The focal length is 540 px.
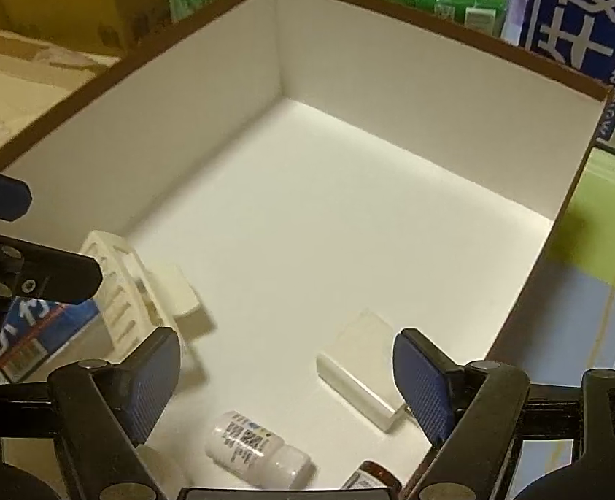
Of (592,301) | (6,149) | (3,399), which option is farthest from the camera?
(592,301)

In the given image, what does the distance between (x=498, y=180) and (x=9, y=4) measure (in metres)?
1.22

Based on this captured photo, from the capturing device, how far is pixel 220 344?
1.031 ft

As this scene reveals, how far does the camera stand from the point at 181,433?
11.08 inches

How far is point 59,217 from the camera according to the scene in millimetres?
305

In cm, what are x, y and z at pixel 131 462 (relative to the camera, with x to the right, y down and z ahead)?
(-2.3, 2.8, 6.6)

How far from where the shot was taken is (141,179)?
0.35 meters

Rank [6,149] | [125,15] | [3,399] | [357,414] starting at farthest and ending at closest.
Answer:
[125,15] → [357,414] → [6,149] → [3,399]

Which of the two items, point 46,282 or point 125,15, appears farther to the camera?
point 125,15

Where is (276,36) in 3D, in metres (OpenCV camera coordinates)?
(-0.023, -0.163, 0.398)

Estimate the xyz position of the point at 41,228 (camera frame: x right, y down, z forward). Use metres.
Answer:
(-0.157, -0.011, 0.297)

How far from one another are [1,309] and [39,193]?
7.13 inches

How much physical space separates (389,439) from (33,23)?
48.21 inches

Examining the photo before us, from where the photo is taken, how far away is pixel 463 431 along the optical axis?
0.07m

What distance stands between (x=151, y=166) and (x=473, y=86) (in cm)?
21.8

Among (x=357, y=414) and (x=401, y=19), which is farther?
(x=401, y=19)

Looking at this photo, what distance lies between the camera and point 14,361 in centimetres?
27.1

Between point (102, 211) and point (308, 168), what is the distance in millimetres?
150

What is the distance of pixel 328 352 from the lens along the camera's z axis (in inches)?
11.12

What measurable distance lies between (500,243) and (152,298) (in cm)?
22.4

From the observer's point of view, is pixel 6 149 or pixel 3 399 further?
pixel 6 149

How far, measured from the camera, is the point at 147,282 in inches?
11.83

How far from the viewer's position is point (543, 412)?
8.5cm
